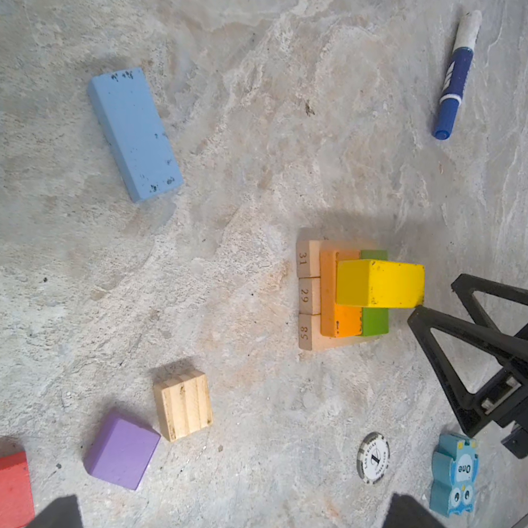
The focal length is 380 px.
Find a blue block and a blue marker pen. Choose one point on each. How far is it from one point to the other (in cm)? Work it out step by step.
Blue block: pixel (121, 97), depth ≈ 20.2 cm
Blue marker pen: pixel (471, 23), depth ≈ 37.7 cm
Offset in the image plane ≈ 33.2 cm
Depth offset = 37.7 - 20.2 = 17.5 cm
Straight-line distance = √(offset in the image plane² + depth offset²) = √(33.2² + 17.5²) = 37.5 cm
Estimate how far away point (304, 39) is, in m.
0.286
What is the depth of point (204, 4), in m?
0.243
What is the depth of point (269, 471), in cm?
27.6
